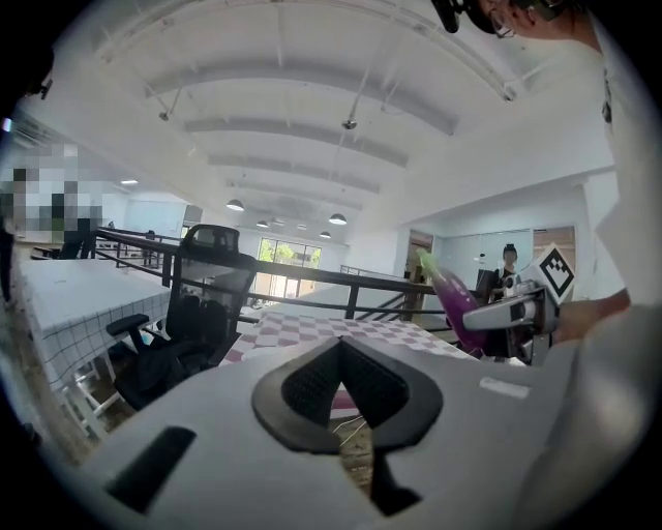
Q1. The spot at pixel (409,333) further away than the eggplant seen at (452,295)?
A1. yes

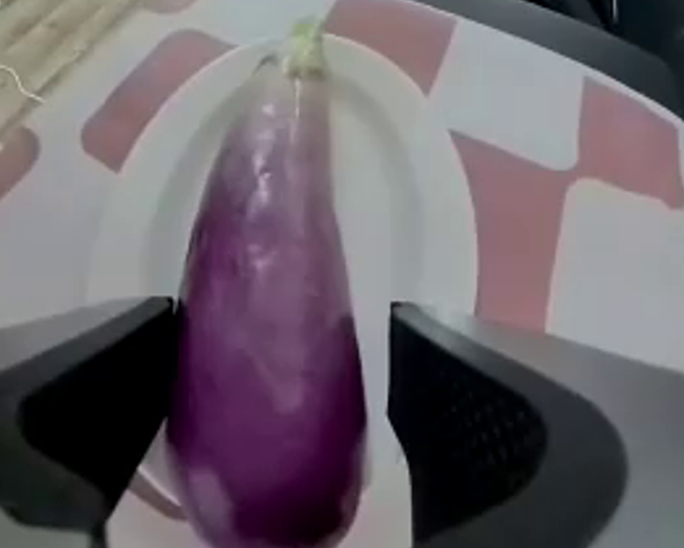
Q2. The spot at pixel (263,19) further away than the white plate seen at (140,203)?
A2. yes

